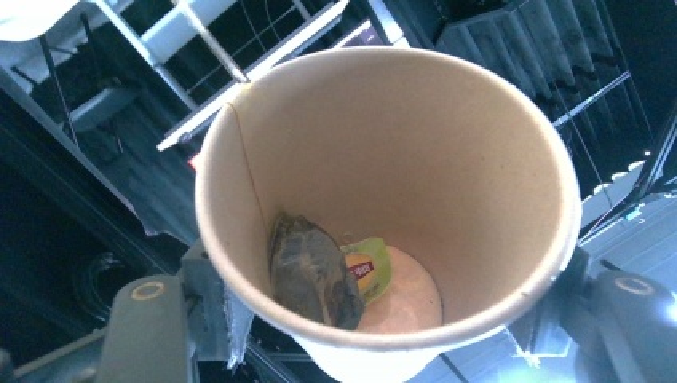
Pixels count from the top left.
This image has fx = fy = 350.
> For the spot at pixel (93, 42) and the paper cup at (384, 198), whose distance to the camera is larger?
spot at pixel (93, 42)
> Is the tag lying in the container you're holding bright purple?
No, the tag is yellow-green, with a small red label on it.
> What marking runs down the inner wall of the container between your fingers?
A thin vertical seam line
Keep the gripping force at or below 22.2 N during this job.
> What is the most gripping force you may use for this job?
22.2 N
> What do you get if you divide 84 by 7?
Dividing 84 by 7 gives 12.
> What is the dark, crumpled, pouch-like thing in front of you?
It looks like a used tea bag.
